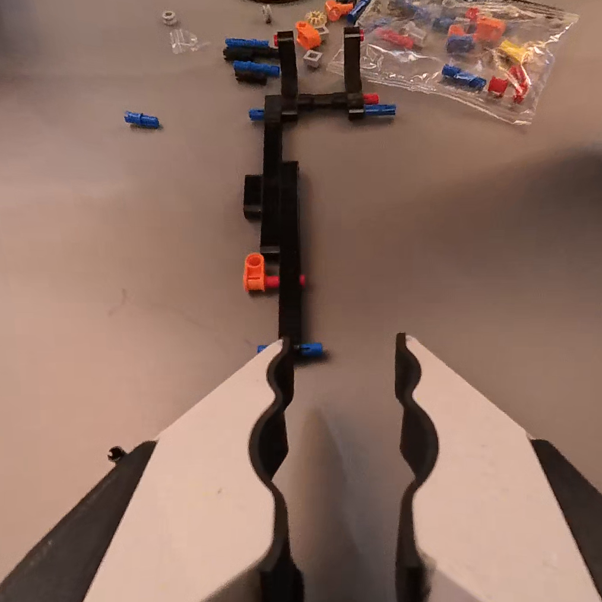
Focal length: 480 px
camera range gap the point at 218,155 over the point at 361,372	7.8 cm.
camera range gap the orange connector at 254,272 over the point at 144,507	12.4 cm.
camera range gap the point at 576,238 over the point at 385,599	7.8 cm.
camera range gap the point at 117,20 over the long black lego beam assembly at 287,217	11.2 cm.
the point at 294,154 depth value	24.9 cm.
distance from the point at 294,154 to the orange connector at 254,272	7.7 cm.
